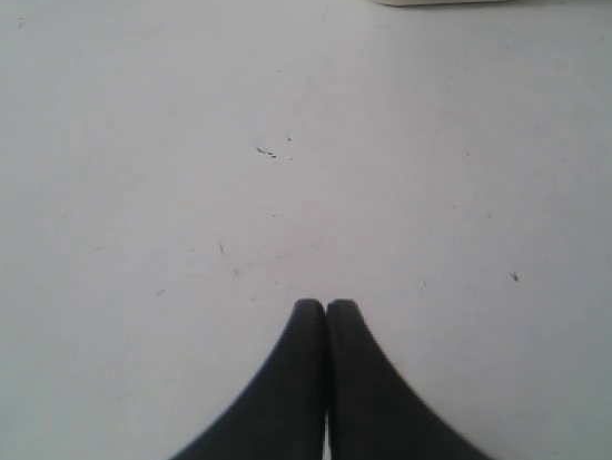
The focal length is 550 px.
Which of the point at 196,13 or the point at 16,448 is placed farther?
the point at 196,13

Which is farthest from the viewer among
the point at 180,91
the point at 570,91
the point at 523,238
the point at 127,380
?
the point at 180,91

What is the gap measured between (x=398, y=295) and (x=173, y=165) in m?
0.15

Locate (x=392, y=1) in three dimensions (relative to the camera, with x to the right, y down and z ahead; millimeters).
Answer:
(64, -169, 396)

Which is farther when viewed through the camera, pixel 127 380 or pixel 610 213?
pixel 610 213

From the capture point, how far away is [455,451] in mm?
67

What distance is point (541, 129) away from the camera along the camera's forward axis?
0.31 m

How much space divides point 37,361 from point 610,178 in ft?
0.93

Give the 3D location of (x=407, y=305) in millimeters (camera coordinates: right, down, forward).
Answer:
(44, 33, 241)

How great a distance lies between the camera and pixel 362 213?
277 mm

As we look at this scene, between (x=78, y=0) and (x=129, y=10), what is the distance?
5.3 centimetres

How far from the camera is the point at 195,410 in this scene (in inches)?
8.66

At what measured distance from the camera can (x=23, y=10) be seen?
0.45 metres

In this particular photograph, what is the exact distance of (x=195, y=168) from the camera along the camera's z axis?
308 millimetres

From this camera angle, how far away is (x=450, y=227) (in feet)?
0.88

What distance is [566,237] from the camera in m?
0.26

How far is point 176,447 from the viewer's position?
21.2 cm

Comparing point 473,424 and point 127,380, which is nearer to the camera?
point 473,424

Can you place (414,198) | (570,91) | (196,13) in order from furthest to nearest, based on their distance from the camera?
(196,13) → (570,91) → (414,198)

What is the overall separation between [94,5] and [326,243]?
0.32m

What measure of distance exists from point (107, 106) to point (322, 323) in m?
0.30

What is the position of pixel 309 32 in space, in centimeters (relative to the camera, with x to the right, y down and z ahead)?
(0.3, -14.3, 39.1)

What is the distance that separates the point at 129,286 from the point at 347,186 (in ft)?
0.39
